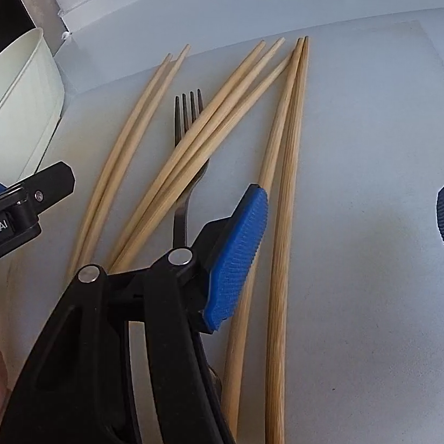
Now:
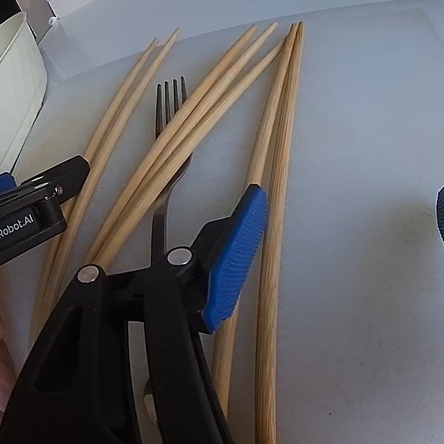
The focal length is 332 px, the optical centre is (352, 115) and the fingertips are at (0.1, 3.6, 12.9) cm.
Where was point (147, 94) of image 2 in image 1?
[164, 105]
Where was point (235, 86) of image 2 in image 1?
[248, 97]
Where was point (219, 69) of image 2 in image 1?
[233, 81]
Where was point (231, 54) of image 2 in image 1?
[243, 67]
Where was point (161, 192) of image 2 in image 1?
[180, 194]
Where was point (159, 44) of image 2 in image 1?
[172, 59]
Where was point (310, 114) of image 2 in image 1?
[317, 121]
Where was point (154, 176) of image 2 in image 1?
[174, 180]
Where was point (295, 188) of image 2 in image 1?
[303, 188]
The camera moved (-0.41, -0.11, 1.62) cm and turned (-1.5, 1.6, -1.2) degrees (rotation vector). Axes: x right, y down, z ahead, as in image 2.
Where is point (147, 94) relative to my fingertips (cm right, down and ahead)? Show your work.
In image 1: (164, 105)
Lens distortion: too large to triangulate
Depth by eye ≈ 18.7 cm
Right of the camera ≈ -13.4 cm
Down from the camera ≈ -1.4 cm
From the fingertips = (right, down, depth) - fingertips = (-13.4, -1.4, 18.7) - (0.1, 3.6, 12.9) = (-13.5, -5.0, 5.8) cm
Would the fingertips close on that exact spot? no
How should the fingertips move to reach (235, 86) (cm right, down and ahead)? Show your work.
In image 1: (248, 97)
Lens distortion: small
Without the rotation = (248, 97) rotated by (1.5, -1.6, 1.2) degrees = (238, 86)
Shift in x = 238 - 235 = 3 px, too small to triangulate
Depth by eye ≈ 16.8 cm
Right of the camera ≈ -6.2 cm
Down from the camera ≈ -1.5 cm
From the fingertips = (right, down, depth) - fingertips = (-6.2, -1.5, 16.8) - (0.1, 3.6, 12.9) = (-6.3, -5.1, 3.9) cm
Would the fingertips close on that exact spot? no
